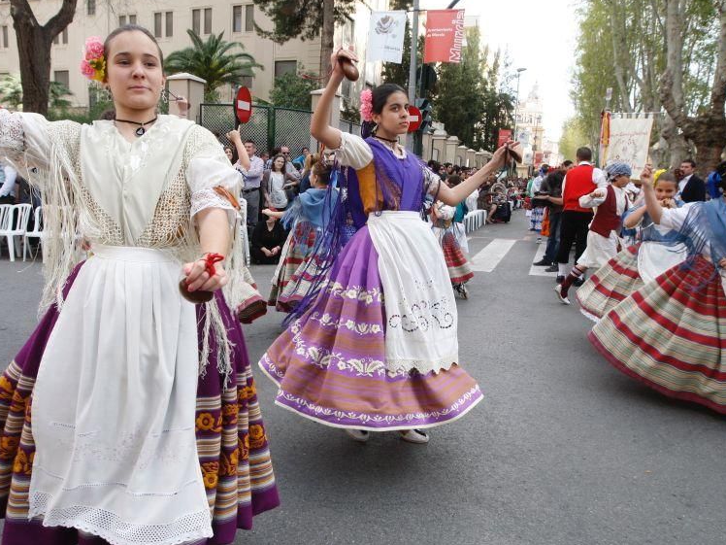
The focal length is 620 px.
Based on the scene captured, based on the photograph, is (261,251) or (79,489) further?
(261,251)

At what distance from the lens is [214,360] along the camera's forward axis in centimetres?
205

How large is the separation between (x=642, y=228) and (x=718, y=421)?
2089 mm

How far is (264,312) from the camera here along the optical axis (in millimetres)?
5361

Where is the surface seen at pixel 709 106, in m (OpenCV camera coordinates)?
(7.97, -3.82, 14.76)

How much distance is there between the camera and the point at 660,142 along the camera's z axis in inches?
1019

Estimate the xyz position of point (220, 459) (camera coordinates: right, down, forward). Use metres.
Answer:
(-0.47, 0.62, 2.04)

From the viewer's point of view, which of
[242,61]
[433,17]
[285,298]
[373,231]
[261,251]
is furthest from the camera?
[242,61]

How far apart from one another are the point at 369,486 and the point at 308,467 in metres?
0.35

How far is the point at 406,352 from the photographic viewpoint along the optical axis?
3.19 meters

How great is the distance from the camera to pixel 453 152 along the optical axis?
2904cm

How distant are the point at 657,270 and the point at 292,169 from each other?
721cm

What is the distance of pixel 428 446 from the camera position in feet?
11.8

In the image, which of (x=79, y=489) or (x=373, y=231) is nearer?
(x=79, y=489)

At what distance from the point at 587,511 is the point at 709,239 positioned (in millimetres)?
2398

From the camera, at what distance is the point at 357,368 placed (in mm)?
3092

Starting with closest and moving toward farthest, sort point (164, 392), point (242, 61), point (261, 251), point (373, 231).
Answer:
point (164, 392) → point (373, 231) → point (261, 251) → point (242, 61)

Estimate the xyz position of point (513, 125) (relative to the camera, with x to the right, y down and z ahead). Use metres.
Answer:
(10.45, -10.18, 43.98)

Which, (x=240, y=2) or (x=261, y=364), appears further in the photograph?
(x=240, y=2)

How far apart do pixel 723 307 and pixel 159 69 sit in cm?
396

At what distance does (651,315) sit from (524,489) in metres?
2.06

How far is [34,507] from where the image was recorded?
1942 mm

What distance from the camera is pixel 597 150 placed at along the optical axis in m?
47.7
